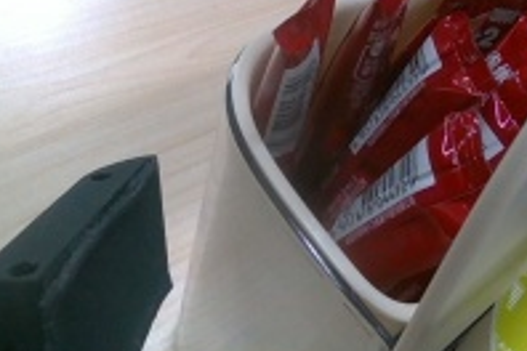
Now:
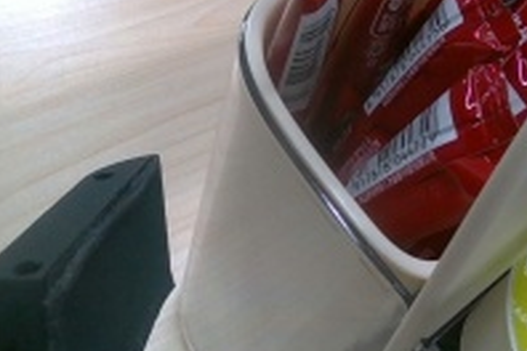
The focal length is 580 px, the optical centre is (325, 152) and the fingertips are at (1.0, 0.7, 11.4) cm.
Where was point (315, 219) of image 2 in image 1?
[299, 260]
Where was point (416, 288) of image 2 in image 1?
[397, 330]
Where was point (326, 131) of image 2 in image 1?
[313, 170]
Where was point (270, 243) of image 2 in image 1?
[259, 282]
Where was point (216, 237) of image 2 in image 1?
[210, 270]
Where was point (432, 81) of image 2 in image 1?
[412, 125]
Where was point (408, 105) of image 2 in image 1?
[390, 147]
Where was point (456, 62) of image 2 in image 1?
[434, 107]
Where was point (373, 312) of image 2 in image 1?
out of view
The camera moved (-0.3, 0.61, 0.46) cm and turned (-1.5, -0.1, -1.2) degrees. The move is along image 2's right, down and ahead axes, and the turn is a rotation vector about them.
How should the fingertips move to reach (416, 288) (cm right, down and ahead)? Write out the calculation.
In image 1: (397, 330)
Lens distortion: small
With the camera's turn undone = (397, 330) rotated by (1.5, 0.1, 1.2) degrees = (394, 315)
Shift in y = 315 - 288 = 27 px
Pixels from centre = 315 - 152 = 163 px
Depth = (focal length * move down - pixels from centre * move ahead) / shift = (580 * 0.61 - 163 * 0.46) / 27 = (353.8 - 74.98) / 27 = 278.82 / 27 = 10.3 cm
Right of the camera = (x - centre x) * depth / focal length = (416 - 325) * 10.3 / 580 = 1.6 cm
Down from the camera = (y - centre y) * depth / focal length = (288 - 152) * 10.3 / 580 = 2.4 cm
From the fingertips = (right, down, depth) - fingertips = (1.6, 2.4, 10.3) - (1.0, 0.7, 11.4) = (0.6, 1.7, -1.1) cm
Would closing now pinch that exact spot? maybe
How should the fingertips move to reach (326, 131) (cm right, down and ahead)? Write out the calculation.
In image 1: (313, 170)
Lens distortion: small
With the camera's turn undone = (313, 170) rotated by (1.5, 0.1, 1.2) degrees = (314, 155)
Shift in y = 155 - 131 = 24 px
Pixels from centre = 155 - 152 = 3 px
Depth = (focal length * move down - pixels from centre * move ahead) / shift = (580 * 0.61 - 3 * 0.46) / 24 = (353.8 - 1.38) / 24 = 352.42 / 24 = 14.7 cm
Right of the camera = (x - centre x) * depth / focal length = (326 - 325) * 14.7 / 580 = 0.0 cm
Down from the camera = (y - centre y) * depth / focal length = (131 - 152) * 14.7 / 580 = -0.5 cm
From the fingertips = (right, down, depth) - fingertips = (0.0, -0.5, 14.7) - (1.0, 0.7, 11.4) = (-1.0, -1.2, 3.3) cm
Would closing now pinch that exact spot? no
